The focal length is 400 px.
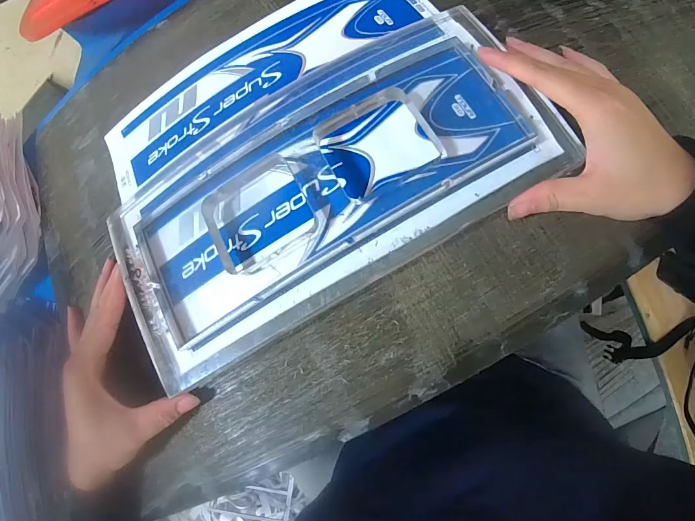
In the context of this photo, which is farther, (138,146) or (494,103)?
(138,146)

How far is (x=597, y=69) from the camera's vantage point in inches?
8.66

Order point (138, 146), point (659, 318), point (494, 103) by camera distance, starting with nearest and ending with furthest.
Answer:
point (494, 103)
point (138, 146)
point (659, 318)

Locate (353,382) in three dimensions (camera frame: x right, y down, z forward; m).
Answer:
(0.003, 0.077, 0.243)

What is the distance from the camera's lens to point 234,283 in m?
0.260

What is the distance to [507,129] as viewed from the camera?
0.794ft

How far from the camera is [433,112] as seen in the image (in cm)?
25.3

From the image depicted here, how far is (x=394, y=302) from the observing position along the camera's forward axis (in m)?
0.248

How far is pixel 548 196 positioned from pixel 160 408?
0.286 metres

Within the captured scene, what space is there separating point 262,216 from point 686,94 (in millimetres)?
363

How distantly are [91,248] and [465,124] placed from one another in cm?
32.0

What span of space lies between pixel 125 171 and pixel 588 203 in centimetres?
35.7

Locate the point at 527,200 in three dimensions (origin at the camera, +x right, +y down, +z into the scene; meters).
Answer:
(0.105, -0.037, 0.217)

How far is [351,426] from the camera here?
24.0 cm

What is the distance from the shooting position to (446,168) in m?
0.243

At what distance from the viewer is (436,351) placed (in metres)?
0.237

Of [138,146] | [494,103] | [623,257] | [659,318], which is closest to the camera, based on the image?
[623,257]

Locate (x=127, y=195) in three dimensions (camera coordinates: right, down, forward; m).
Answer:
(-0.188, -0.059, 0.301)

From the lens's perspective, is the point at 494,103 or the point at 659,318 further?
the point at 659,318

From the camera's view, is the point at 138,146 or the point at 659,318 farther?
the point at 659,318

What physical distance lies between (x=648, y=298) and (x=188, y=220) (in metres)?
0.637

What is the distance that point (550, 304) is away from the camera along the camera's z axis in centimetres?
22.8

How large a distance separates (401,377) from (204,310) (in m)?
0.139
